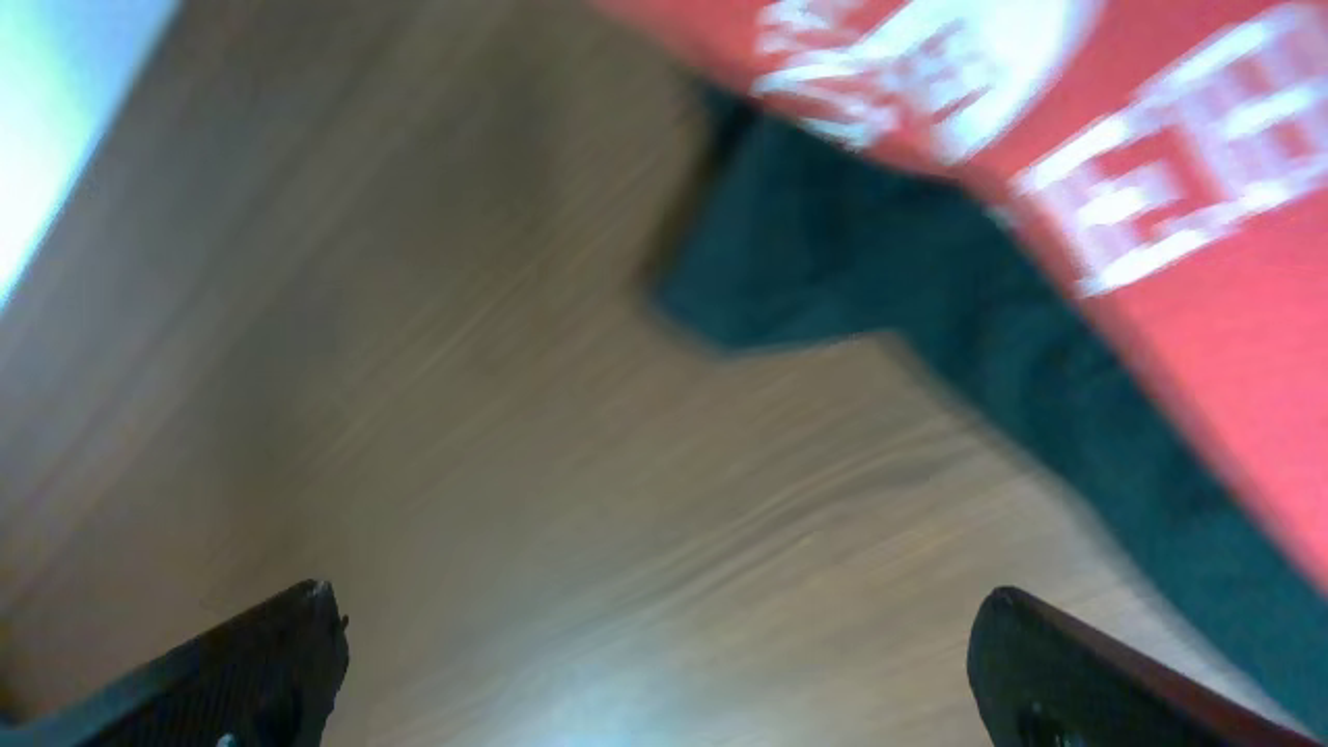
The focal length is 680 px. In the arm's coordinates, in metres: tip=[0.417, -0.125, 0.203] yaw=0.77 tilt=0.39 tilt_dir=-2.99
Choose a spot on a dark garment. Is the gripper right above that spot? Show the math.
Dark garment: at (837, 247)
Going straight down, the gripper lands at: (817, 360)
Gap right in the image ≈ 0.006 m
Gap up in the image ≈ 0.048 m
Image right, in the arm's axes = (cos(yaw), sin(yaw)) = (cos(0.77), sin(0.77)) = (0.718, 0.696)
Image up, in the arm's axes = (-sin(yaw), cos(yaw)) = (-0.696, 0.718)
Move = gap right · image right + gap up · image up = 0.006 · (0.718, 0.696) + 0.048 · (-0.696, 0.718) = (-0.029, 0.039) m
Goal = tip + move = (0.417, -0.125) + (-0.029, 0.039) = (0.388, -0.086) m
Length of the move = √((-0.029)² + 0.039²) = 0.049 m
Lined up (within 0.02 m)? 0.049 ≥ 0.02, so no
